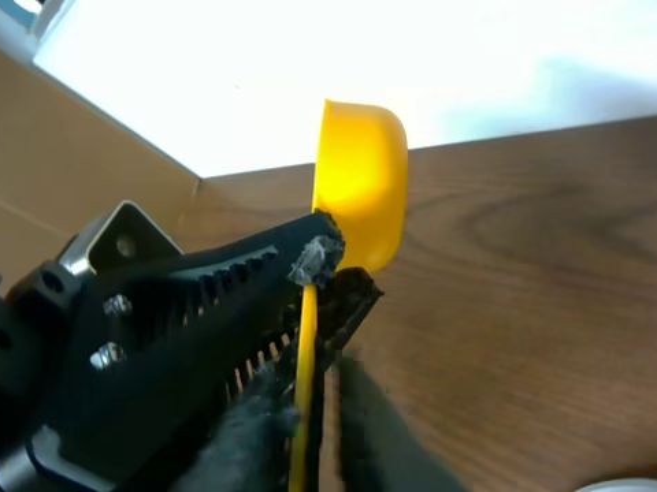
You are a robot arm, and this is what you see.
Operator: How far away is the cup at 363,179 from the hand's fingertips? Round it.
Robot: 3 inches.
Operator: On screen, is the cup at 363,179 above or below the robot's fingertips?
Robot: Above.
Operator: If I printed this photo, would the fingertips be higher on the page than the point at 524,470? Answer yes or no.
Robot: Yes.
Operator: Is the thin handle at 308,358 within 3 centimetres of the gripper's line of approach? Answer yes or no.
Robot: Yes.
